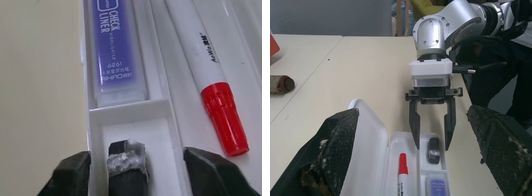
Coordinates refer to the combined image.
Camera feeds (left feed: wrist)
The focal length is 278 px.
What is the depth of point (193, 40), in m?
0.146
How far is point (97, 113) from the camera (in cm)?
13.7
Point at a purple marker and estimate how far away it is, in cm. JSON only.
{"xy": [117, 43], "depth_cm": 14.3}
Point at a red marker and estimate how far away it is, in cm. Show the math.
Location: (199, 51)
Endpoints: (187, 62), (214, 52)
Span in the image = √((214 - 187)² + (62 - 52)²) = 29 px
Physical span ≈ 1.4 cm
Depth = focal length · physical span / span in the image = 278 · 1.4 / 29 = 13.4 cm
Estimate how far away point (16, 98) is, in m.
0.159
